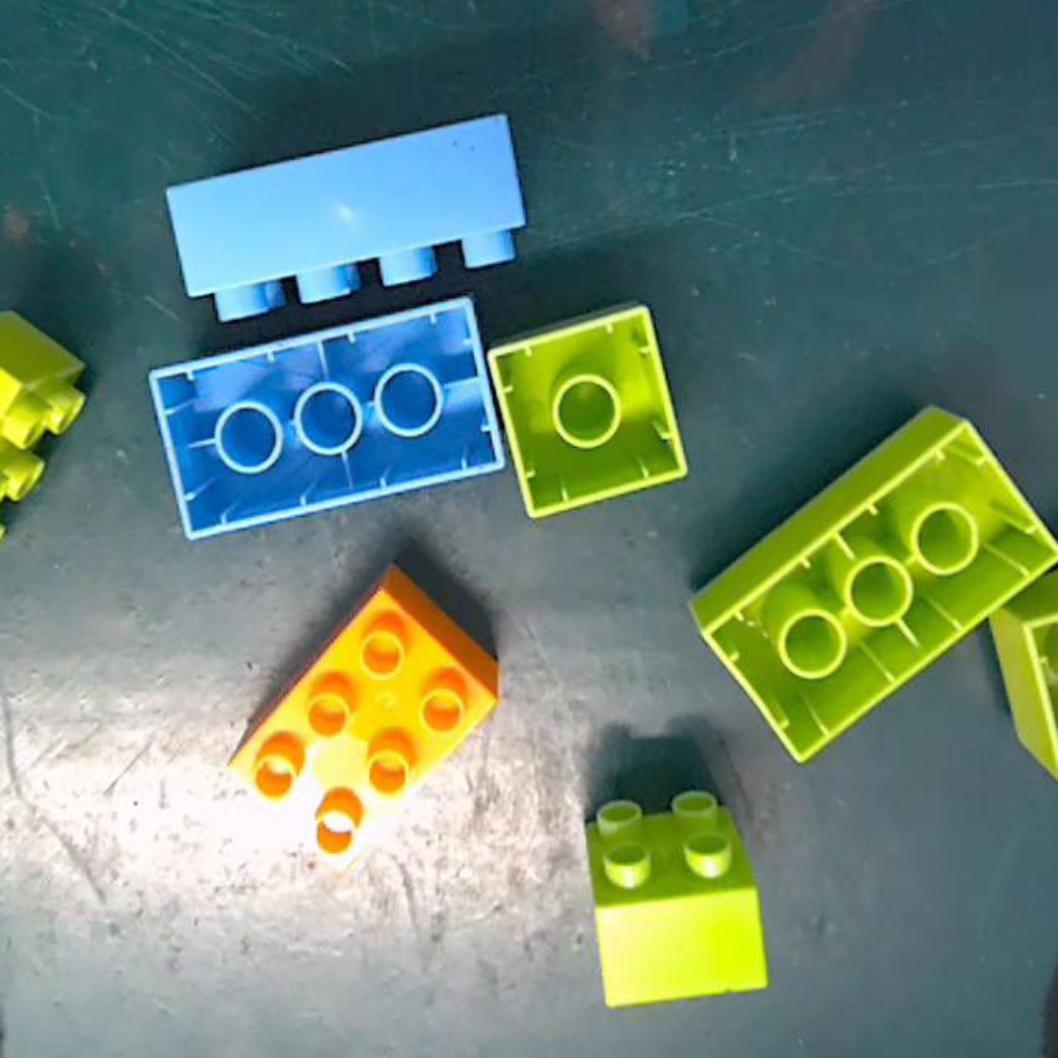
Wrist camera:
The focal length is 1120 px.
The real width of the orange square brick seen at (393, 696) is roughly 3.0 centimetres.
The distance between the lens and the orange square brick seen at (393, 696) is 22.2 centimetres.
